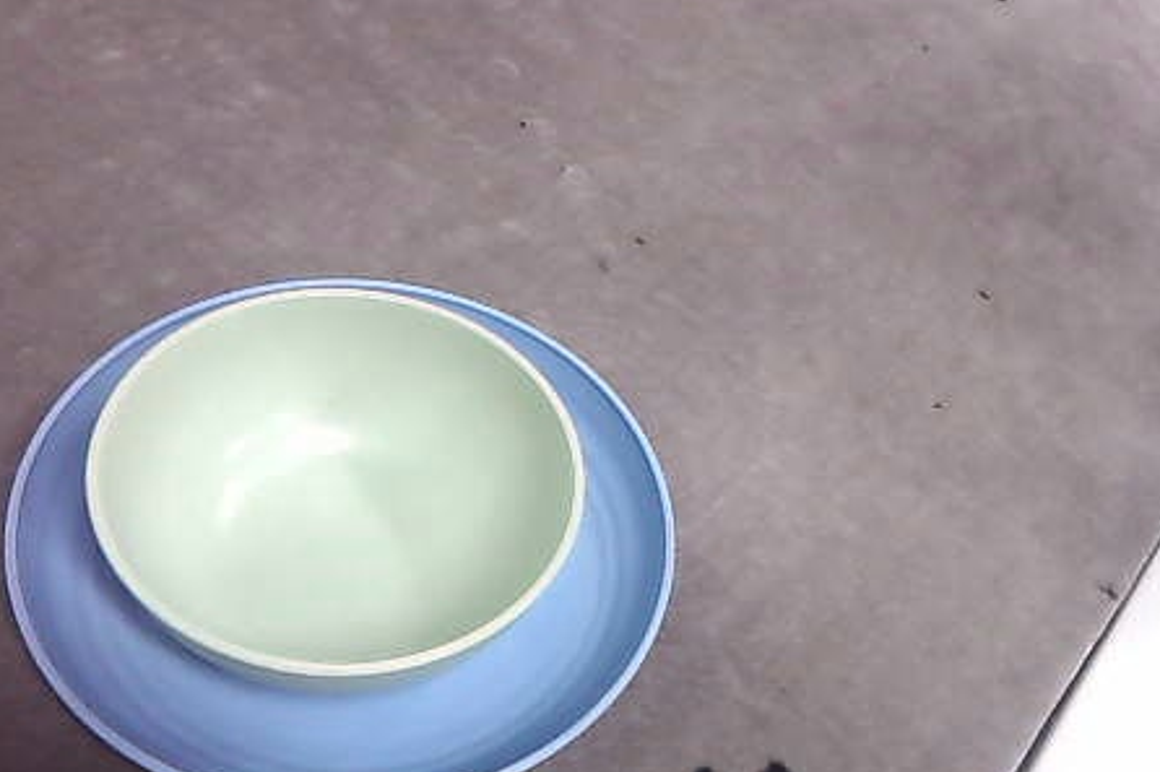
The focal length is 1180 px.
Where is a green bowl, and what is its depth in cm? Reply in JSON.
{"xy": [339, 476], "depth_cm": 40.6}
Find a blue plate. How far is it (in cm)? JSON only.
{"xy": [414, 744], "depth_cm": 36.5}
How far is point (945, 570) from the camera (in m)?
0.462
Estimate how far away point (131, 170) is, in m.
0.463
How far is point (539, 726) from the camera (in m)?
0.375
